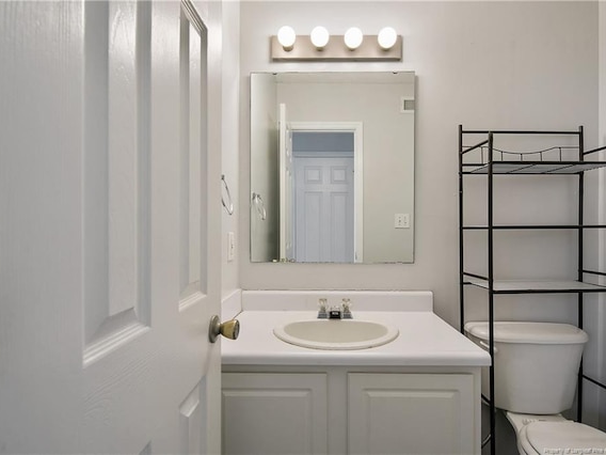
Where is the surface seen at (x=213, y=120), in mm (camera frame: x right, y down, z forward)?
(-191, -230, 793)

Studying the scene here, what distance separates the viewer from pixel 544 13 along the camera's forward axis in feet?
5.30

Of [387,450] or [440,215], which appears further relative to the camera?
[440,215]

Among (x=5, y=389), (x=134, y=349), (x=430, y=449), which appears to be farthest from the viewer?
(x=430, y=449)

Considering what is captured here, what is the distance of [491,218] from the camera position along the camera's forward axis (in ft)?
4.33

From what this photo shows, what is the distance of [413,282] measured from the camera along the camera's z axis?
1.66 metres

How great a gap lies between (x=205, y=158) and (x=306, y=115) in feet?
3.37

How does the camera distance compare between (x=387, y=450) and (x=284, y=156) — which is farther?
(x=284, y=156)

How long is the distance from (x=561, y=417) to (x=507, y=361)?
331 millimetres

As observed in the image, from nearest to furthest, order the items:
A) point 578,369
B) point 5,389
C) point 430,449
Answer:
1. point 5,389
2. point 430,449
3. point 578,369

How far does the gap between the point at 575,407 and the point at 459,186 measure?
114 cm

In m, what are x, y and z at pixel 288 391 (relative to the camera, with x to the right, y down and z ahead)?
(-0.04, 0.50, 1.12)

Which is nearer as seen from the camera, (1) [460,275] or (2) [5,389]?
(2) [5,389]

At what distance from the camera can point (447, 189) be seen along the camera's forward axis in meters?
1.64

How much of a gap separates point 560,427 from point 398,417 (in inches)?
25.9

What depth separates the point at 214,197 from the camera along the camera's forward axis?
0.81 metres

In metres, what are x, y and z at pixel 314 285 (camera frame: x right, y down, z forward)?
(0.05, 0.27, 1.68)

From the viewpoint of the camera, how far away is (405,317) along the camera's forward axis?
5.01 ft

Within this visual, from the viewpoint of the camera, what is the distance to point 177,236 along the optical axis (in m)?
0.60

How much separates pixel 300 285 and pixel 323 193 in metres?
0.44

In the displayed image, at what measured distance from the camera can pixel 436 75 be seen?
1645mm

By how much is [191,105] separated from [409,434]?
1076 millimetres

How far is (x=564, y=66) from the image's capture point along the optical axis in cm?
161
